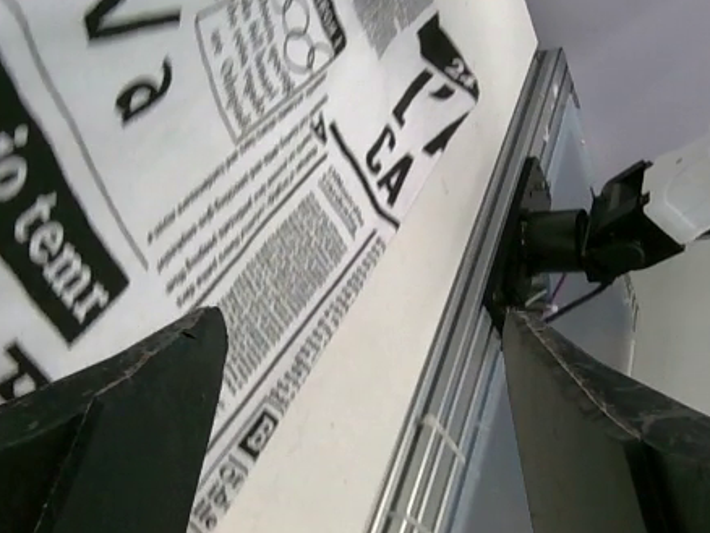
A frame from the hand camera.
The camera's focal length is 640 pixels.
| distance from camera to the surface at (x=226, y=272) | 27.4 centimeters |
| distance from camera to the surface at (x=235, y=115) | 27.7 centimeters |
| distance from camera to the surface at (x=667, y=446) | 6.9 centimeters |
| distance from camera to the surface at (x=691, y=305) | 283.4 centimeters |
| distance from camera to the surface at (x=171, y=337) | 12.4 centimeters |
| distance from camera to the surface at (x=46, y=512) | 7.7 centimeters |
